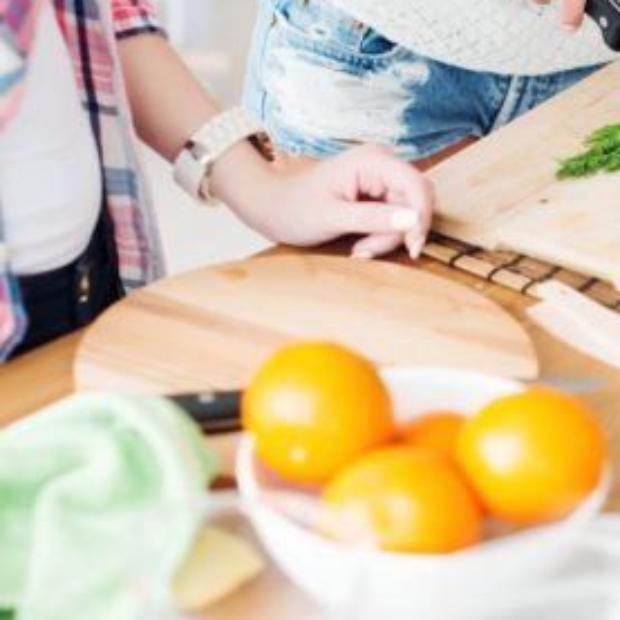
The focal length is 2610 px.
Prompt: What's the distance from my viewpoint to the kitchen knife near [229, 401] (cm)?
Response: The kitchen knife near [229, 401] sits 161.6 cm from the camera.

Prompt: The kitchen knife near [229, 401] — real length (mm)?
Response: End to end, the kitchen knife near [229, 401] spans about 268 mm.

